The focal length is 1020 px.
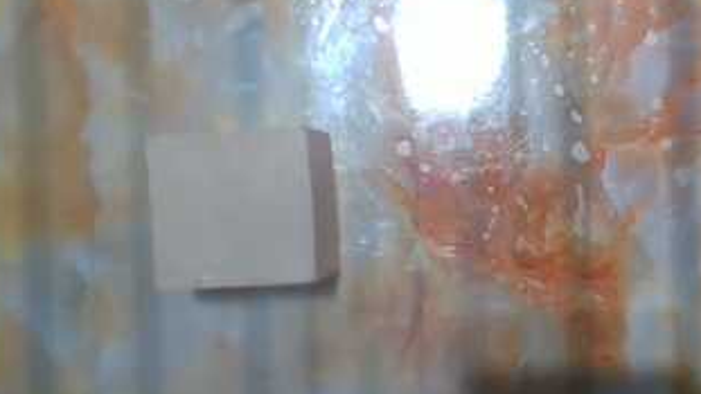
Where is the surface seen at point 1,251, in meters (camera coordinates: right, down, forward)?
(-0.145, 0.023, 0.445)

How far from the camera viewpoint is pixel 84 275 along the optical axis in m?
0.442

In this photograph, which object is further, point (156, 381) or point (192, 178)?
point (156, 381)

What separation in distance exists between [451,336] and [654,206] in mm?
101

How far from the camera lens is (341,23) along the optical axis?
0.429 m

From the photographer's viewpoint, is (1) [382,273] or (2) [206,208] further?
(1) [382,273]

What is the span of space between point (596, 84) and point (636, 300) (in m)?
0.092

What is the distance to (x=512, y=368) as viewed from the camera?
1.393 ft

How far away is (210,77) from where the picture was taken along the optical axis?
1.428 feet

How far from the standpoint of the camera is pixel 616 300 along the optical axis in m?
0.419

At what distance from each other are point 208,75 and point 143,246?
7.7cm

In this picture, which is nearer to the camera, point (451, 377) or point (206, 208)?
point (206, 208)

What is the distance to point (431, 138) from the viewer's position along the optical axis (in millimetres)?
426

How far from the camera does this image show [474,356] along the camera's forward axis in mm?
426

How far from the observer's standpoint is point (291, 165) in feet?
1.214

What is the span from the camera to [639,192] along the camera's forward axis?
1.368 feet

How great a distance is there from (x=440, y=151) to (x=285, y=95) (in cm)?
6.9

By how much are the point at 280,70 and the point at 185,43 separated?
0.041m

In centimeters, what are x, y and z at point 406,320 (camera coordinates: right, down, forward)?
(2.4, 5.2, 42.9)

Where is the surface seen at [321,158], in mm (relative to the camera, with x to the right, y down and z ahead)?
(-11, -15, 399)

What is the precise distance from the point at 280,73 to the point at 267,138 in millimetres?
69
